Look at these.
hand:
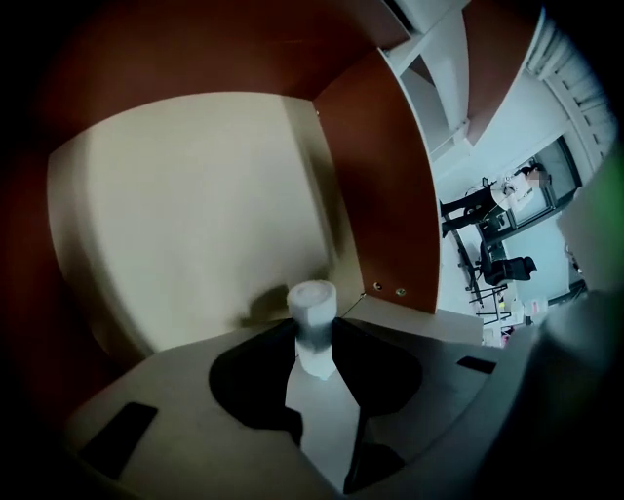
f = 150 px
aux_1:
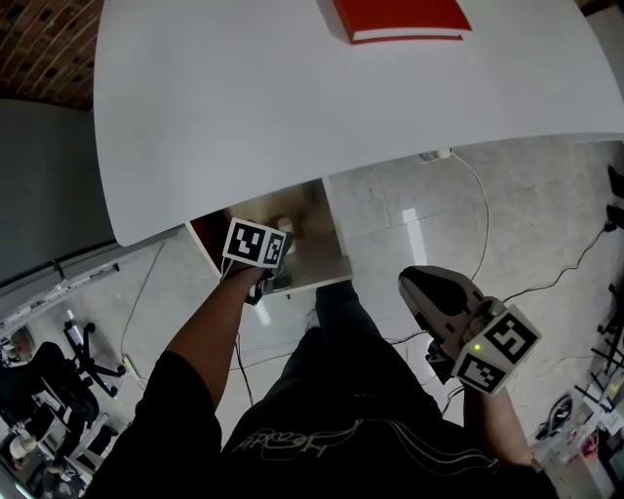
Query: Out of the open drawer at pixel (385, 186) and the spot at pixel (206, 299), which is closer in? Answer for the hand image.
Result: The spot at pixel (206, 299).
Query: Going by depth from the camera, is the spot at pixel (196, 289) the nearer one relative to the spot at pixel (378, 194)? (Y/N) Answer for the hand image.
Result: Y.
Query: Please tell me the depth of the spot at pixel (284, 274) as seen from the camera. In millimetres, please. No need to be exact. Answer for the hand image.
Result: About 133 mm.
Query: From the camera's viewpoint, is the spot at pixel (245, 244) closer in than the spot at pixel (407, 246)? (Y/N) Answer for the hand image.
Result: Y.
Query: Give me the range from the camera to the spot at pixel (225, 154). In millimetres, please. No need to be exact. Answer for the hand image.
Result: About 97 mm.
